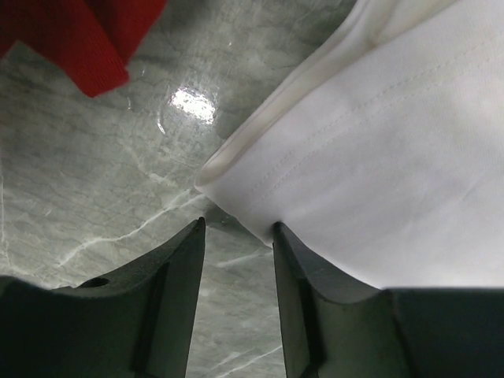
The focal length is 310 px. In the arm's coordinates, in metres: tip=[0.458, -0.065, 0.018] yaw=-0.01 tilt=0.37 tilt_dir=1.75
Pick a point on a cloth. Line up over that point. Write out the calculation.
Cloth: pixel (373, 153)
Spot straight below the gripper: (239, 222)
Gap right in the picture ~ 0.055 m
Gap up in the picture ~ 0.042 m
Picture right, in the arm's axes = (cos(yaw), sin(yaw)) = (cos(-0.01), sin(-0.01)) = (1.000, -0.010)
Picture up, in the arm's axes = (-sin(yaw), cos(yaw)) = (0.010, 1.000)
Move = gap right * picture right + gap up * picture up = 0.055 * (1.000, -0.010) + 0.042 * (0.010, 1.000) = (0.055, 0.041) m
Goal = tip + move = (0.458, -0.065) + (0.055, 0.041) = (0.513, -0.024) m
Distance to move = sqrt(0.055**2 + 0.041**2) = 0.069 m
Lined up to begin with (within 0.02 m)? 0.069 >= 0.02, so no
